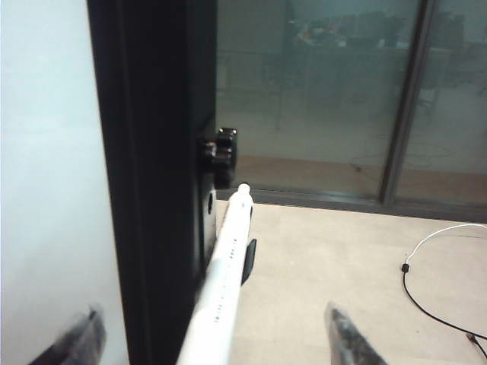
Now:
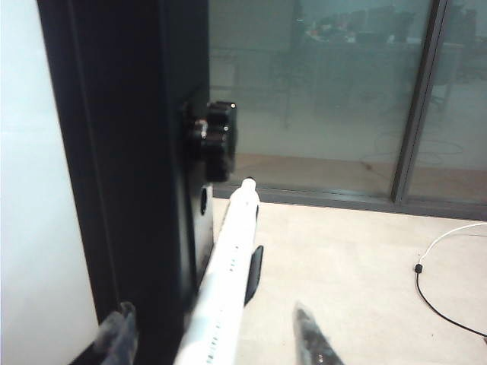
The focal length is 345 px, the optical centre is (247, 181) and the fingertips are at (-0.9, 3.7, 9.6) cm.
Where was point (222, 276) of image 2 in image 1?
[224, 261]
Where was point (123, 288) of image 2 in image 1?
[148, 270]
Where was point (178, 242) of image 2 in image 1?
[192, 235]
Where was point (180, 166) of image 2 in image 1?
[196, 177]
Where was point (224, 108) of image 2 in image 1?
[229, 134]
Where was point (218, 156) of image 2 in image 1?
[223, 170]
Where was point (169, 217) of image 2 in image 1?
[188, 214]
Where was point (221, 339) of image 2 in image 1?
[224, 307]
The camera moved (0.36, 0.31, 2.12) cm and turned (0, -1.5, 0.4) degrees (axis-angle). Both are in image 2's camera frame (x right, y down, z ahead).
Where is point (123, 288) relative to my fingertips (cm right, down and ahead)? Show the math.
Same point in image 1: (148, 270)
Lens distortion: small
With the camera's turn undone = (148, 270) rotated by (0, 1.5, -0.4) degrees = (158, 270)
Parallax in x = 158 - 123 = 35 px
Pixels from centre = 158 - 247 = -89 px
Depth = (focal length · move right - pixels from centre · move ahead) / parallax = (345 · 0.36 - (-89) · 2.12) / 35 = (124.2 - (-188.68)) / 35 = 312.88 / 35 = 8.9 cm
Right of the camera = (x - centre x) · depth / focal length = (123 - 247) · 8.9 / 345 = -3.2 cm
Down from the camera = (y - centre y) · depth / focal length = (288 - 181) · 8.9 / 345 = 2.8 cm
From the fingertips = (right, down, depth) - fingertips = (-3.2, 2.8, 8.9) - (-0.9, 3.7, 9.6) = (-2.3, -0.9, -0.7) cm
Between the fingers? maybe
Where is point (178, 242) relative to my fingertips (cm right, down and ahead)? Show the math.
Same point in image 1: (192, 235)
Lens distortion: small
With the camera's turn undone = (192, 235) rotated by (0, 1.5, -0.4) degrees = (202, 235)
Parallax in x = 202 - 178 = 24 px
Pixels from centre = 202 - 247 = -45 px
Depth = (focal length · move right - pixels from centre · move ahead) / parallax = (345 · 0.36 - (-45) · 2.12) / 24 = (124.2 - (-95.4)) / 24 = 219.6 / 24 = 9.2 cm
Right of the camera = (x - centre x) · depth / focal length = (178 - 247) · 9.2 / 345 = -1.8 cm
Down from the camera = (y - centre y) · depth / focal length = (242 - 181) · 9.2 / 345 = 1.6 cm
From the fingertips = (right, down, depth) - fingertips = (-1.8, 1.6, 9.2) - (-0.9, 3.7, 9.6) = (-0.9, -2.1, -0.4) cm
Between the fingers? no
